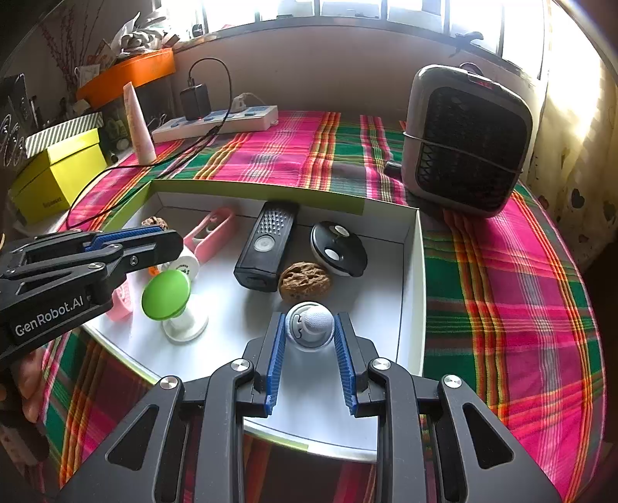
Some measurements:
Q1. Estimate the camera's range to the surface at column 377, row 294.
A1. About 5.7 inches.

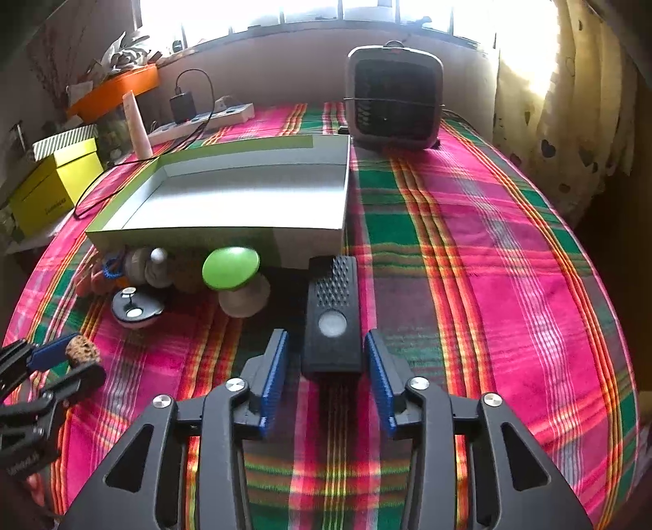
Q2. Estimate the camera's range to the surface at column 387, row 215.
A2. About 7.6 inches.

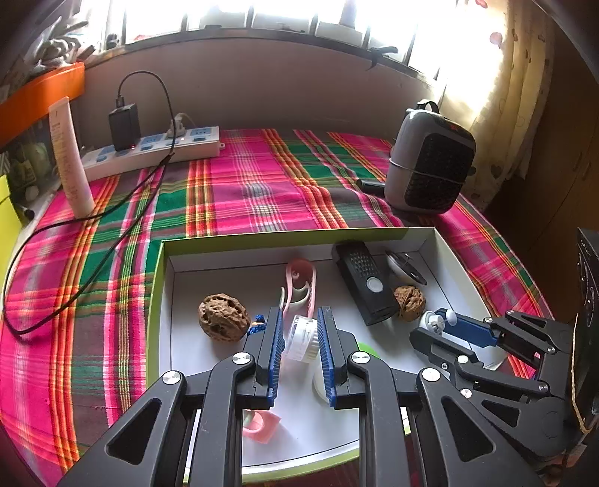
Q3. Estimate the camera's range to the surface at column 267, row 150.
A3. About 13.3 inches.

